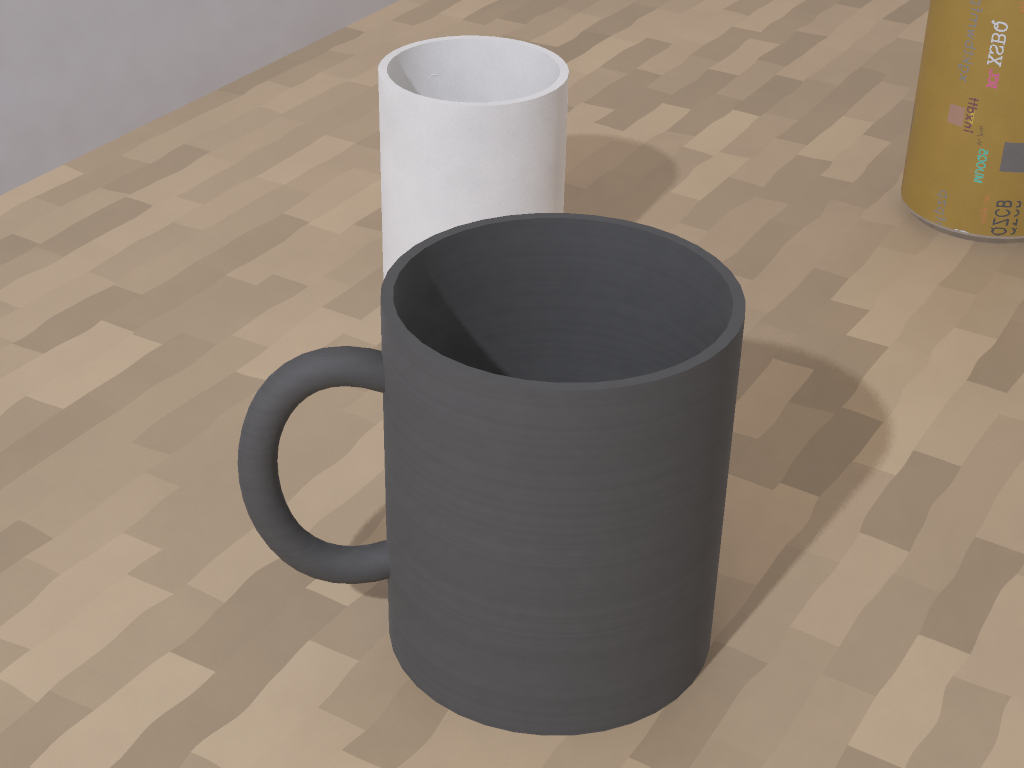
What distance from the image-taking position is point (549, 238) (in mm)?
440

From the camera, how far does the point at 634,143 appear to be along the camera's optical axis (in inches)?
28.83

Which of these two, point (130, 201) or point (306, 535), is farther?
point (130, 201)

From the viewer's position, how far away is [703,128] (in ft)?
2.45

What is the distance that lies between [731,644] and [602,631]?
0.200 feet

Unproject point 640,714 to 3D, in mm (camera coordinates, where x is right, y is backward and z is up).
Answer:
(33, -423, -84)

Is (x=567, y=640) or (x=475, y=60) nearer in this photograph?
(x=567, y=640)

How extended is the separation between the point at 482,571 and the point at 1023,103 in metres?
0.33

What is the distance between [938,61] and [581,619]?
32.9 cm

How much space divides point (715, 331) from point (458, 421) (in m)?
0.08

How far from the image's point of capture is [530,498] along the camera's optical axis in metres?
0.38

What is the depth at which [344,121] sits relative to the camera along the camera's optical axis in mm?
747

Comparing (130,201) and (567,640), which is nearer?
(567,640)

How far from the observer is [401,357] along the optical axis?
1.265ft

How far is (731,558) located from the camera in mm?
482

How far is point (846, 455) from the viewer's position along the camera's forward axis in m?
0.53

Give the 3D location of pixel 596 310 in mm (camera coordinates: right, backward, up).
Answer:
(23, -450, 20)
